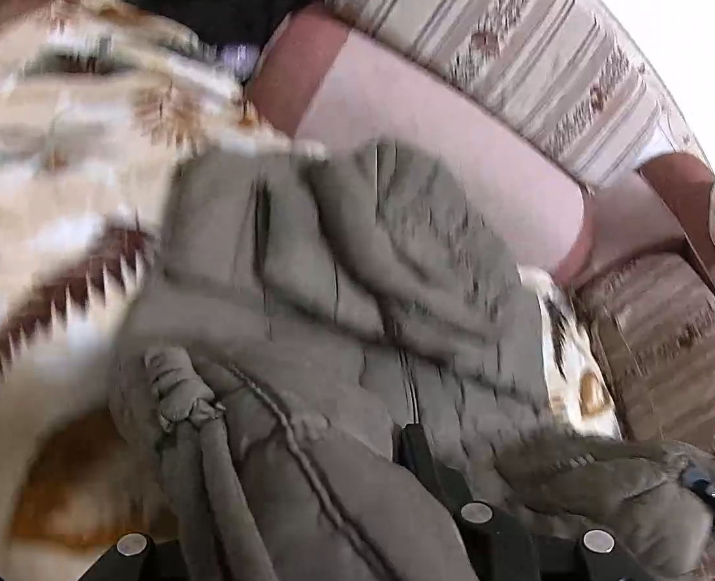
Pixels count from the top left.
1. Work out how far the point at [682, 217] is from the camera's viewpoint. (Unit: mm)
769 mm
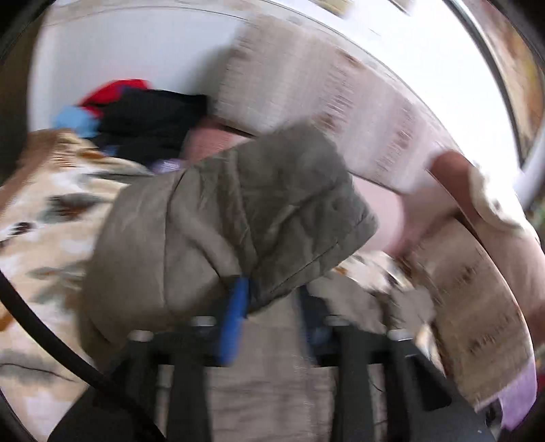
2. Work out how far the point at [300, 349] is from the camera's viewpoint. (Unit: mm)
333 mm
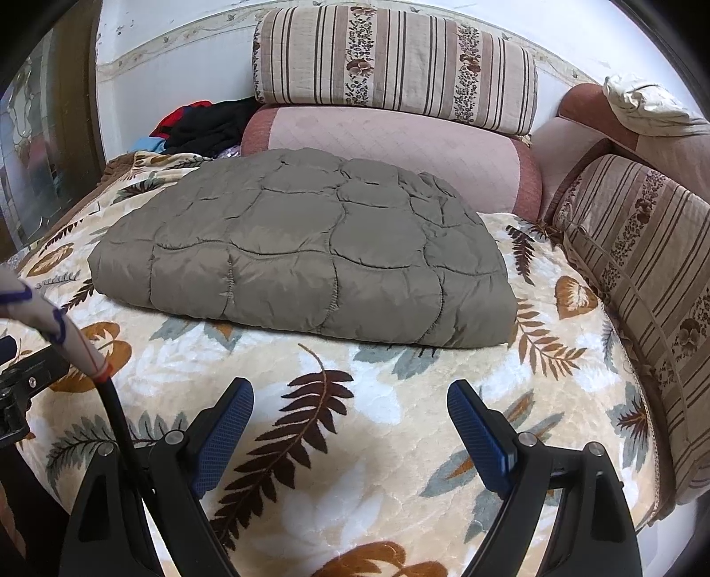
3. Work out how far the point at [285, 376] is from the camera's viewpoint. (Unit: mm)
248 mm
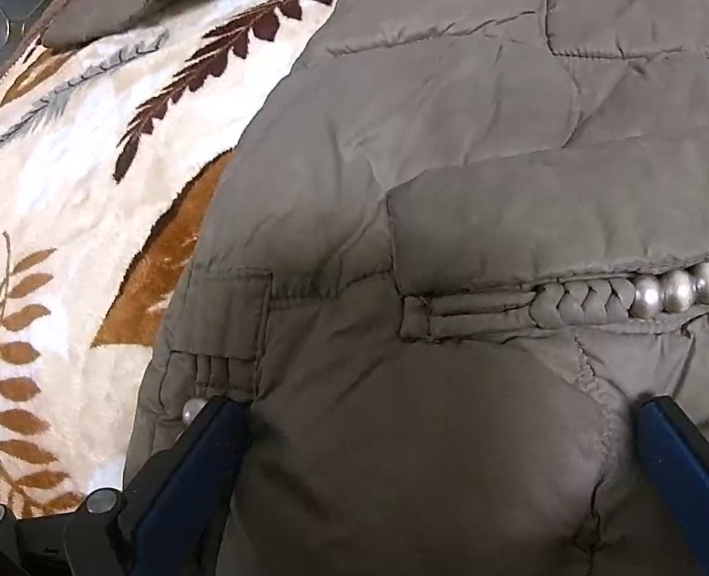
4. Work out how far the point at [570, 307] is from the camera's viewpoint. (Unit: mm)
99 mm
